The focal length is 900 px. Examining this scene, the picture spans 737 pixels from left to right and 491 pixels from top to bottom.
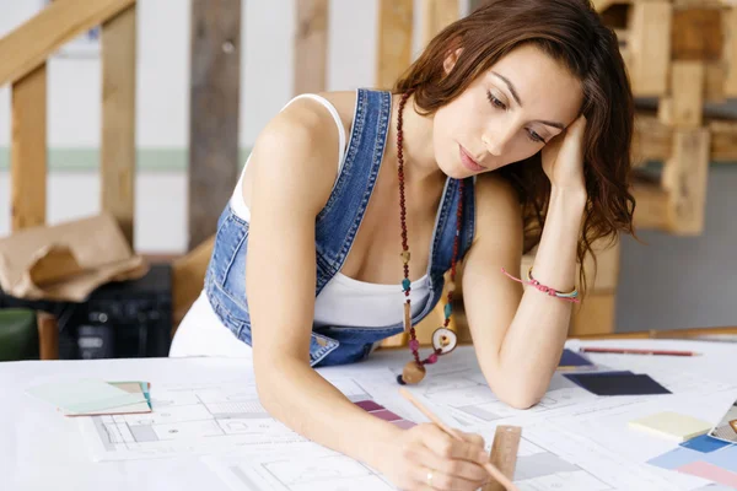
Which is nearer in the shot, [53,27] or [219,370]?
[219,370]

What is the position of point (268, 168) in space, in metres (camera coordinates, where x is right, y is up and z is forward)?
(-0.16, 0.12, 1.42)

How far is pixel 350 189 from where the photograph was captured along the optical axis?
155 centimetres

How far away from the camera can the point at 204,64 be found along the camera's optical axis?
3.11 m

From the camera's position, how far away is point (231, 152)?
317 cm

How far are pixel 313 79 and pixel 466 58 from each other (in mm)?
1644

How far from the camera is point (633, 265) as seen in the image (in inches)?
158

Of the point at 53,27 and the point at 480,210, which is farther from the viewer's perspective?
the point at 53,27

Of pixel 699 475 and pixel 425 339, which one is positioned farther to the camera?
pixel 425 339

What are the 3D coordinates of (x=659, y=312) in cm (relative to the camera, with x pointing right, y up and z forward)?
(129, -30, 401)

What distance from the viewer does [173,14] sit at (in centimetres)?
579

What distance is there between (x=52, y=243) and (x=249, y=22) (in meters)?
3.29

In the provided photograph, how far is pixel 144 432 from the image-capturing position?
48.6 inches

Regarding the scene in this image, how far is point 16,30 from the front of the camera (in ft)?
9.40

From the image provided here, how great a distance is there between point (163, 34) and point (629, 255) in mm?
3359

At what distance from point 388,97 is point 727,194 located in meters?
2.67

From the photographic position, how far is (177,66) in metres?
5.84

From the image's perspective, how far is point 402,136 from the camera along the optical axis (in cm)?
161

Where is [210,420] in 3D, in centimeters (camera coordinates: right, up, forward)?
(-23, -25, 130)

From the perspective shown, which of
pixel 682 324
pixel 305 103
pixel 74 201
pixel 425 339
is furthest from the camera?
pixel 74 201

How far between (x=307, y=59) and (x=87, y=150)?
3.26m

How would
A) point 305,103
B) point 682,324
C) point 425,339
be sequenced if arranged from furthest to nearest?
point 682,324, point 425,339, point 305,103

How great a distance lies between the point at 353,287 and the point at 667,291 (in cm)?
275
